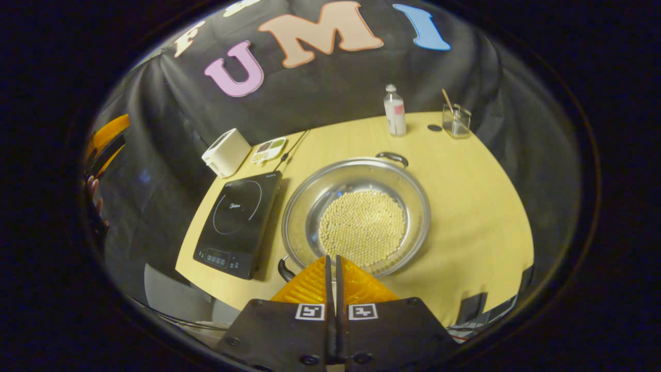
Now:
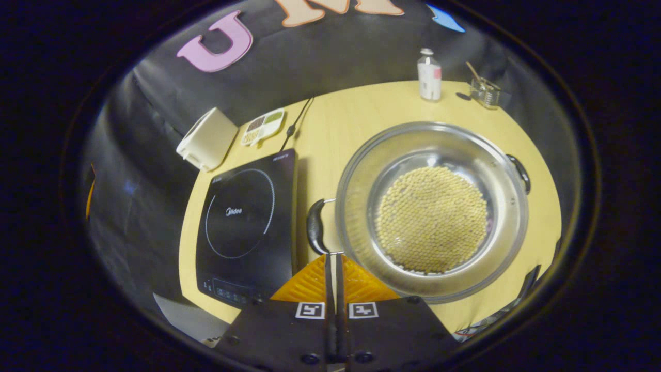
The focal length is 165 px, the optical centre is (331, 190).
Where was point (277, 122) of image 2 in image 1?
[279, 148]
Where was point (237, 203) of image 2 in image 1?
[238, 201]
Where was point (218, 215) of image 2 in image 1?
[224, 207]
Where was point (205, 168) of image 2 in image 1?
[222, 175]
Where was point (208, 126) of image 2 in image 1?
[229, 143]
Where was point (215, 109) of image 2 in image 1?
[235, 130]
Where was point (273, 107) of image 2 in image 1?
[279, 134]
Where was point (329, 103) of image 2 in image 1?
[319, 136]
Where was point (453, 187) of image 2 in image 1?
[380, 206]
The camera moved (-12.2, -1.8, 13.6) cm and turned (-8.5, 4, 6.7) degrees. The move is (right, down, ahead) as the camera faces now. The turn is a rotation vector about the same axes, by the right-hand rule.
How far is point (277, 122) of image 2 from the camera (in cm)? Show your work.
Match in image 1: (279, 148)
Lens distortion: too large to triangulate
Depth ≈ 47.0 cm
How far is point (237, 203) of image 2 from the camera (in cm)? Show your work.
Match in image 1: (238, 201)
Lens distortion: too large to triangulate
Depth ≈ 28.4 cm
